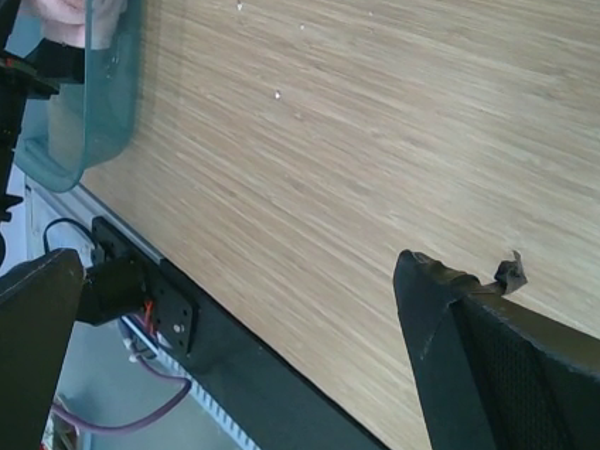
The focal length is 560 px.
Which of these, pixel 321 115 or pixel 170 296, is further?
pixel 170 296

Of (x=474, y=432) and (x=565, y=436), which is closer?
(x=565, y=436)

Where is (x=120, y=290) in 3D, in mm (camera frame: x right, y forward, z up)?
(-184, 560, -68)

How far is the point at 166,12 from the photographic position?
0.472 m

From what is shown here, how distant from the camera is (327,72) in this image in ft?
1.226

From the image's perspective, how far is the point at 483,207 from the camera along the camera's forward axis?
325 millimetres

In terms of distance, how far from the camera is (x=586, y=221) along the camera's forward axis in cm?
29.1

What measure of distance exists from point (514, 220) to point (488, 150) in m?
0.040

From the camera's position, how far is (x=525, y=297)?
32.3 cm

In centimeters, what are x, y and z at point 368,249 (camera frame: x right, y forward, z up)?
(4.6, 38.9, -1.6)

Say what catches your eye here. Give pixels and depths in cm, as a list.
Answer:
- plastic tray (96, 119): 48.9 cm

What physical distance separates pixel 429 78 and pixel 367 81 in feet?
0.142

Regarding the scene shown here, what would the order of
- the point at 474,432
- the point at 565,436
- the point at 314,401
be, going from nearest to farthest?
the point at 565,436 → the point at 474,432 → the point at 314,401

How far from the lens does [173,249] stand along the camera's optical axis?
1.821ft

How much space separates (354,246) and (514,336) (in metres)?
0.306

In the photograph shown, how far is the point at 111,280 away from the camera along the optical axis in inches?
21.85

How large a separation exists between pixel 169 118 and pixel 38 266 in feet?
1.343

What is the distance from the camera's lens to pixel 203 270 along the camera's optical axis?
529mm
